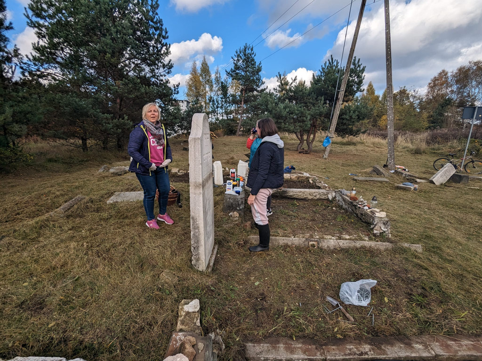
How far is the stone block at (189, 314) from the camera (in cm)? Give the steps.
Opposite edges: (188, 299), (188, 332)
Real size ≈ 29.3 cm
Size in the image = 332 - 299 = 33 px
Focal length ≈ 210 px
Depth = focal length · real size / size in the image = 210 · 29.3 / 33 = 186.5 cm
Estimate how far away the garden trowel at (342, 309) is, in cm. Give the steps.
Opposite edges: (326, 296), (354, 320)
Real size ≈ 40.8 cm
Size in the image = √((354 - 326)² + (320 - 296)²) = 37 px
Depth = focal length · real size / size in the image = 210 · 40.8 / 37 = 231.6 cm
